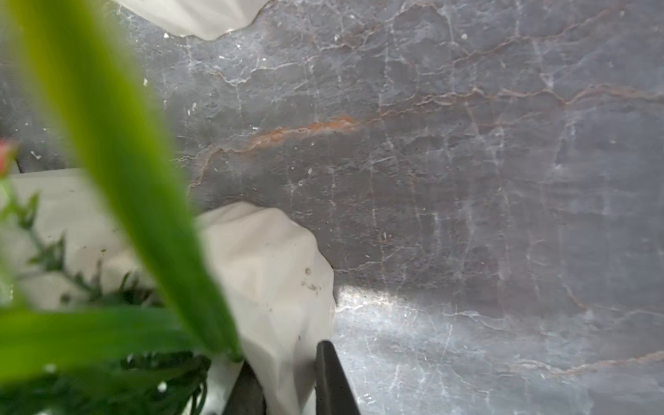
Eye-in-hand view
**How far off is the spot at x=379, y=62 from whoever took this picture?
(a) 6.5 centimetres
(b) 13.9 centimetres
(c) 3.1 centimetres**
b

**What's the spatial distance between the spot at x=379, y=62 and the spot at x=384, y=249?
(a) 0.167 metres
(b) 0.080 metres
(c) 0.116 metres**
b

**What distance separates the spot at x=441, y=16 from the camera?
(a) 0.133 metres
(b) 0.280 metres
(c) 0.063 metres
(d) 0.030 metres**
a

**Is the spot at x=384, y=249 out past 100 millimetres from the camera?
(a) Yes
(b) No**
a

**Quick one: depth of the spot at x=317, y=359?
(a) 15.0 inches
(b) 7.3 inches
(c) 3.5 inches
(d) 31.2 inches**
c

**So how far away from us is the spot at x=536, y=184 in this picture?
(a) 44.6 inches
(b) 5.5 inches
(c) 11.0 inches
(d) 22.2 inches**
b

